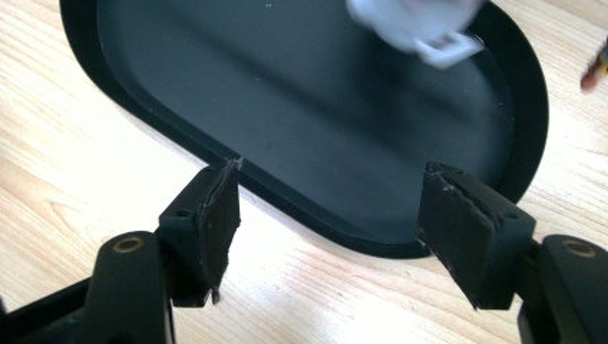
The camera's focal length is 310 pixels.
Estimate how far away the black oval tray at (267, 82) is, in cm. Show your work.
Real span ~ 22.9 cm
Edge pixels: (158, 129), (545, 129)
Apparent span = 545 - 158 = 387 px
Distance = focal length * real span / apparent span = 310 * 22.9 / 387 = 18.3 cm
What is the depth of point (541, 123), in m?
0.16
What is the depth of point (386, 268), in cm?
20.0
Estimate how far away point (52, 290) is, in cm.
22.2
